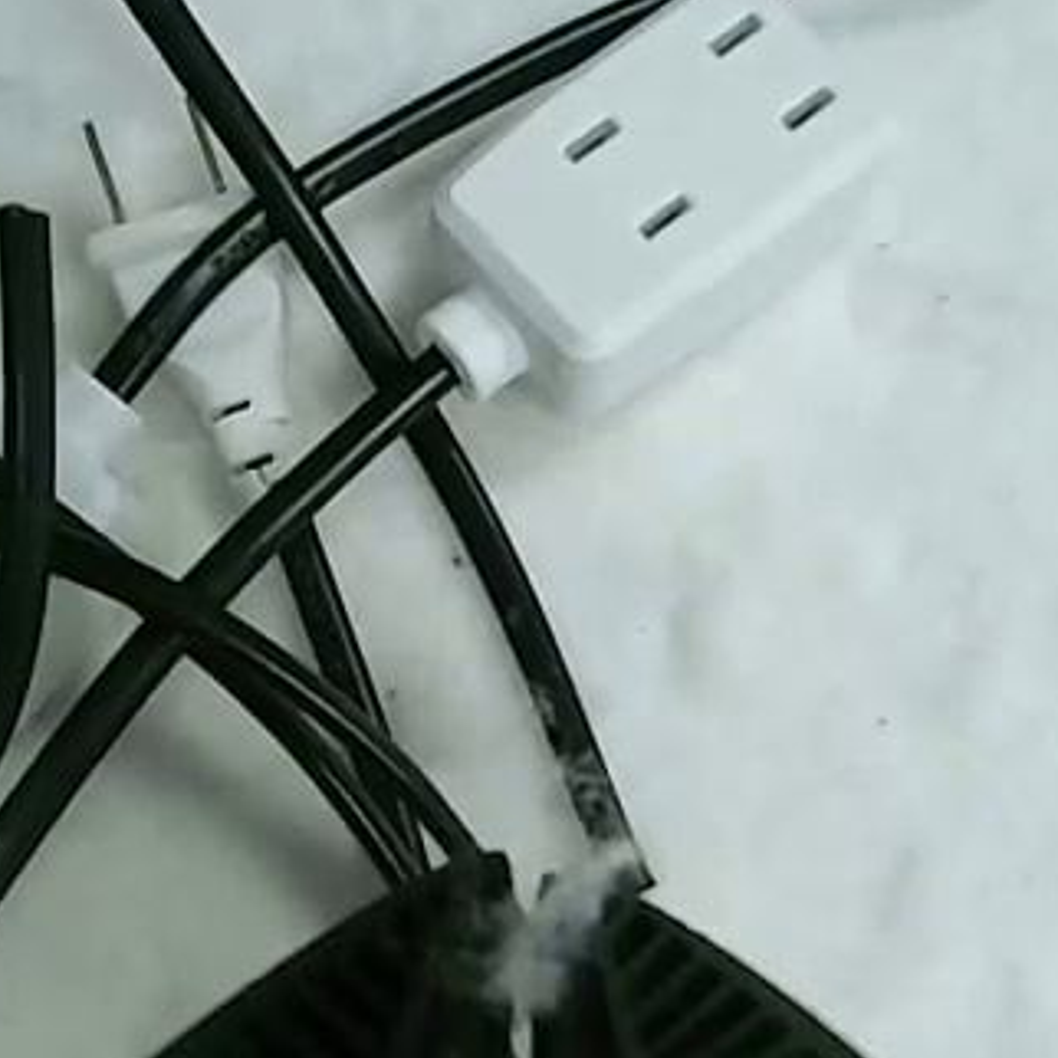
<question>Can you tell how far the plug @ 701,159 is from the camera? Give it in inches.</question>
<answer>6.5</answer>
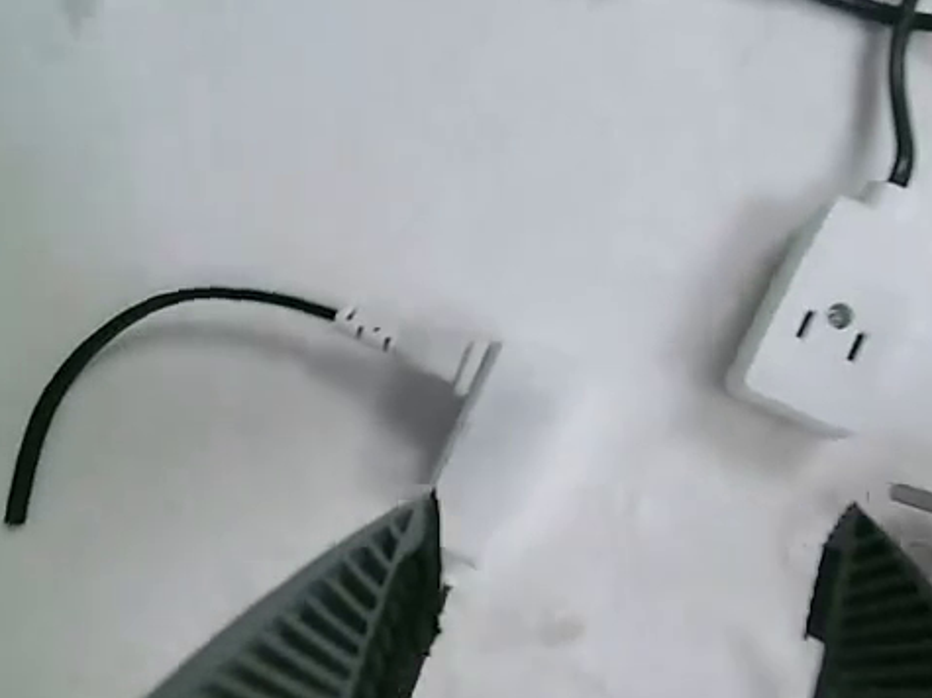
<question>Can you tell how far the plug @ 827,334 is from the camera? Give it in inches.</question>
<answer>7.5</answer>
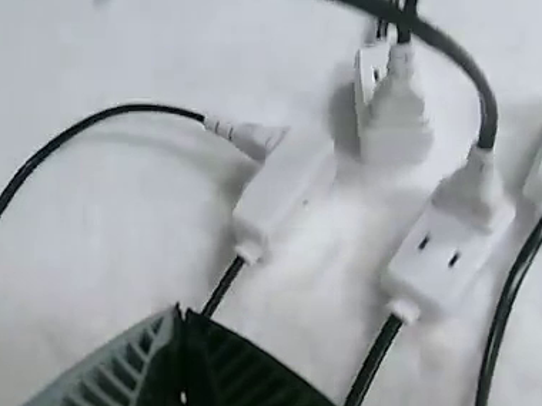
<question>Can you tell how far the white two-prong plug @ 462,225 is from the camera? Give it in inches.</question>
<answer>8.5</answer>
